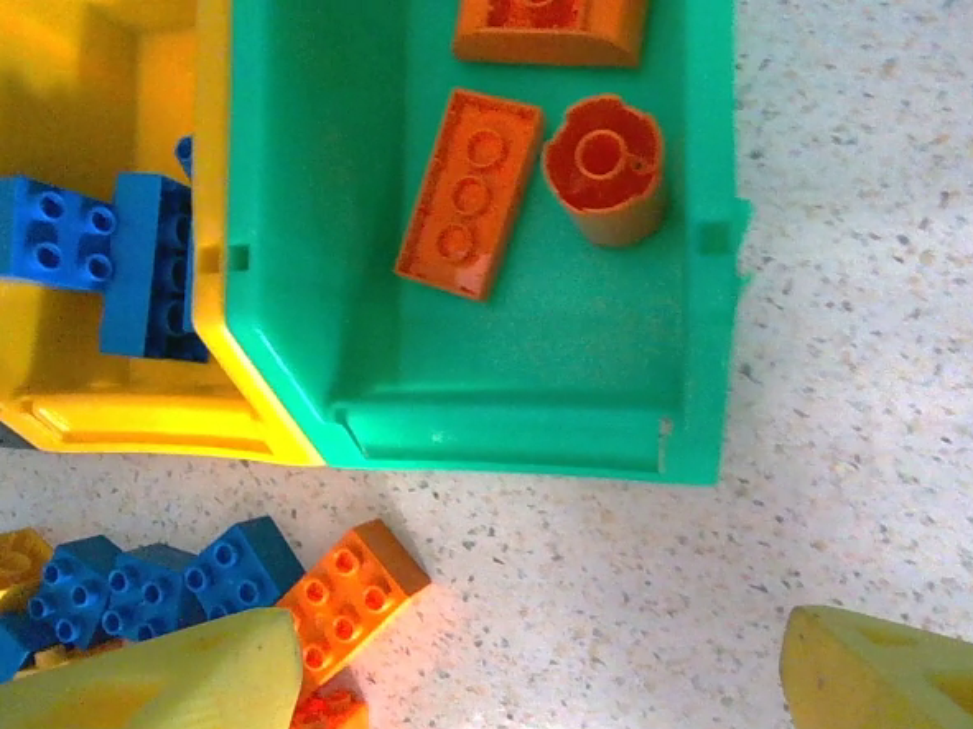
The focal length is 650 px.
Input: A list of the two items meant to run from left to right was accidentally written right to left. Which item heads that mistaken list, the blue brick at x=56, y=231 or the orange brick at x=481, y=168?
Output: the orange brick
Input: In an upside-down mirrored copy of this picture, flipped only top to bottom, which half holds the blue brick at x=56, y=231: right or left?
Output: left
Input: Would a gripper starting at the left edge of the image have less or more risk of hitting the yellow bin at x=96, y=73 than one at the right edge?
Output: more
